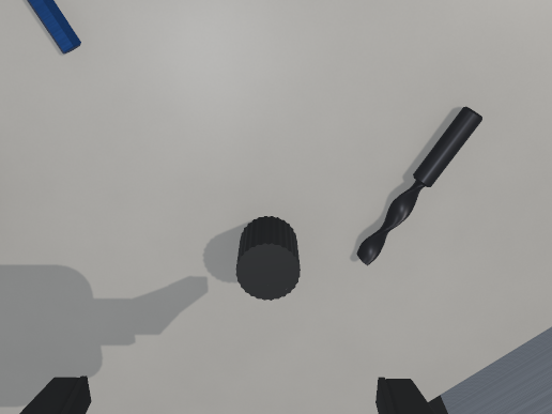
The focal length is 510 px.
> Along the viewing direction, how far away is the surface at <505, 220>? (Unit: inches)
About 8.8 in from the camera.
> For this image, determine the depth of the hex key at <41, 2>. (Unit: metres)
Looks like 0.183 m.
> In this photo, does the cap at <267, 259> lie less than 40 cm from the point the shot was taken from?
Yes
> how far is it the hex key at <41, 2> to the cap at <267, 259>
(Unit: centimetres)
Somewhere around 12.5 cm.
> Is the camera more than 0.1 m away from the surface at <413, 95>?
Yes
